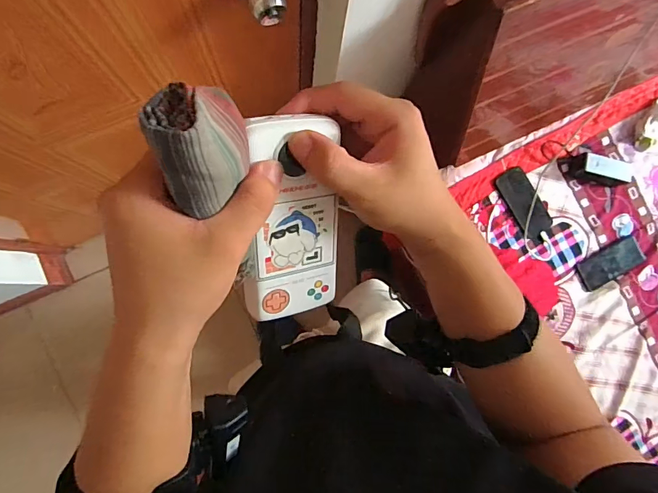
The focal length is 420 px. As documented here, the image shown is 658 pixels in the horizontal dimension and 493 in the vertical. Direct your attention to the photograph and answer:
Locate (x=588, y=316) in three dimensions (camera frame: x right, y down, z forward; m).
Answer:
(0.621, 0.168, 0.993)

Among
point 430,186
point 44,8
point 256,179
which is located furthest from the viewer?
point 44,8

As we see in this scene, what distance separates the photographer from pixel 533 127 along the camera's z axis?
0.97 metres

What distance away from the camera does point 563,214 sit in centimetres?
99.8

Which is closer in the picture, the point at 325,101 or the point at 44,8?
the point at 325,101

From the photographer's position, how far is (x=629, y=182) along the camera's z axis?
0.97m

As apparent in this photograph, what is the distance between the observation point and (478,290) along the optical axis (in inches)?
12.01

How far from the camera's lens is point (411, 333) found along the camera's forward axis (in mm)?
367

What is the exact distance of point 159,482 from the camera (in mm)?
278

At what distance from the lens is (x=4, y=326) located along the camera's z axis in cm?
147.0

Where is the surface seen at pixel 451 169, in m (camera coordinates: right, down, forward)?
(0.280, -0.175, 0.955)

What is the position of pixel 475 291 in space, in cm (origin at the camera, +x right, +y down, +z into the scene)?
(10.7, 3.3, 30.5)

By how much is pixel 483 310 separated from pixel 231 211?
19.6 cm

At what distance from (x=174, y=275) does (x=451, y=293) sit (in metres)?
0.20

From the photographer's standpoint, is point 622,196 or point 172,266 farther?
point 622,196

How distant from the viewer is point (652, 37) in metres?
1.08

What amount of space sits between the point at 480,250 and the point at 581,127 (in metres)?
0.92

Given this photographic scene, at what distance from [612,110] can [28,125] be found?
1.23 metres

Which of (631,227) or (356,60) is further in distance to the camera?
(631,227)

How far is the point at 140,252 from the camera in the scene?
0.734 feet

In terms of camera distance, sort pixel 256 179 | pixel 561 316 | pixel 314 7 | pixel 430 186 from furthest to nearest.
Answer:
pixel 561 316, pixel 314 7, pixel 430 186, pixel 256 179

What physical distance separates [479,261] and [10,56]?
59.1 cm

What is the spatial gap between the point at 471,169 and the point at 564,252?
0.31m
